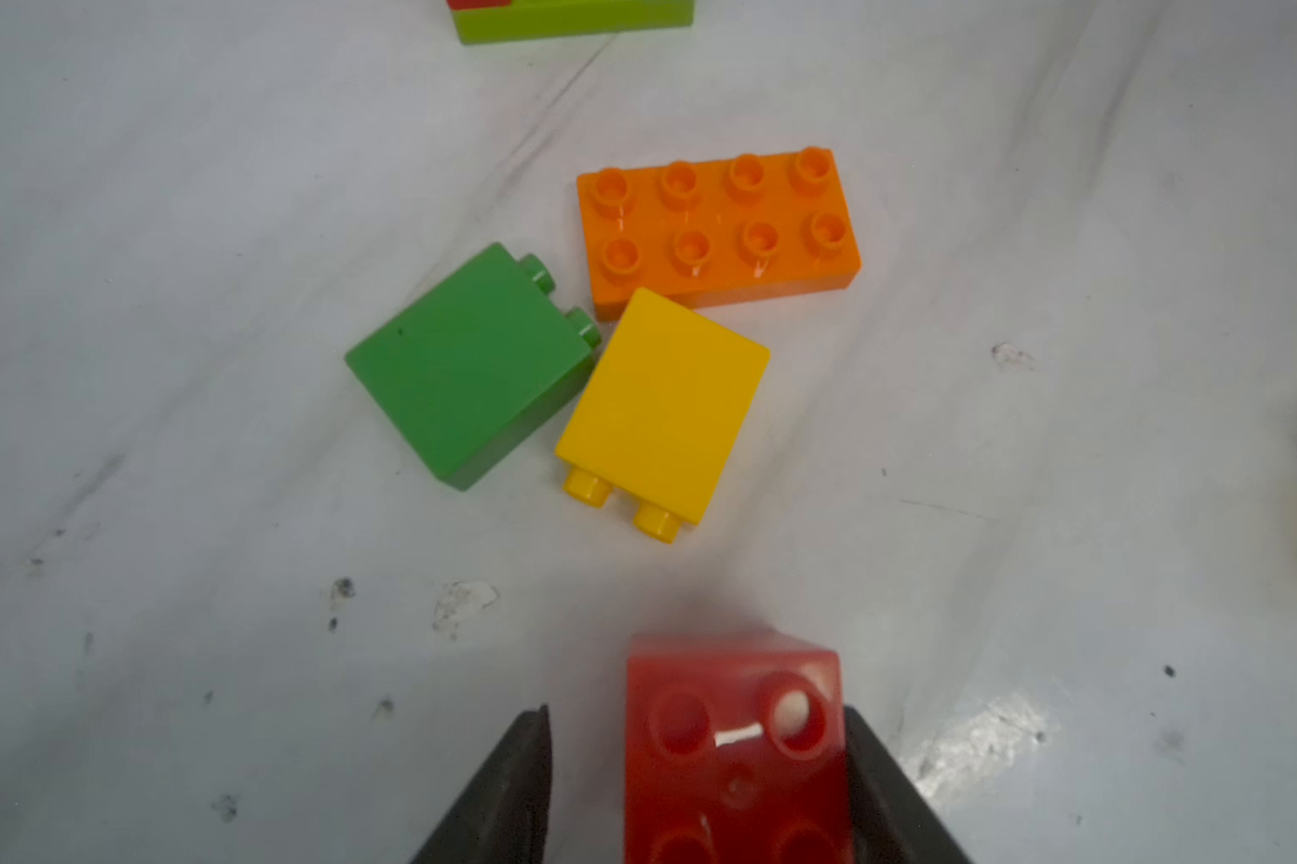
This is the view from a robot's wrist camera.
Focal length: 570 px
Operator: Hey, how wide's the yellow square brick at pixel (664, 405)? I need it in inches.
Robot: Maybe 1.2 inches.
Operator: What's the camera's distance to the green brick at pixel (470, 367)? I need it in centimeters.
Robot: 11.3 centimeters or so.
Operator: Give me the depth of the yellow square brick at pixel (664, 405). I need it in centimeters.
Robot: About 11.4 centimeters from the camera.
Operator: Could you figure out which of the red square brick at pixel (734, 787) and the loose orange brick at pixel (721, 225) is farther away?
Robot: The loose orange brick is the more distant one.
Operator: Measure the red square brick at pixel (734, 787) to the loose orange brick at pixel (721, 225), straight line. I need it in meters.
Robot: 0.104 meters
